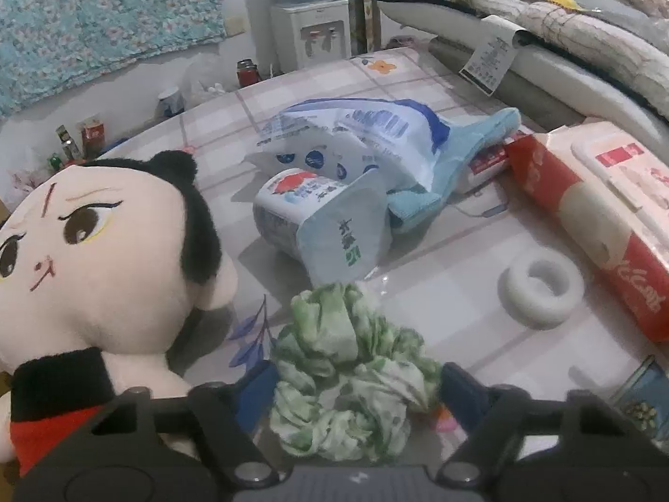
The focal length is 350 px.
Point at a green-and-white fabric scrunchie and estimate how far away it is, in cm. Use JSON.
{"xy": [337, 342], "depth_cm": 14.8}
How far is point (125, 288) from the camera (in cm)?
12.1
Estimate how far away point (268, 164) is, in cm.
24.3
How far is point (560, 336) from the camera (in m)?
0.181
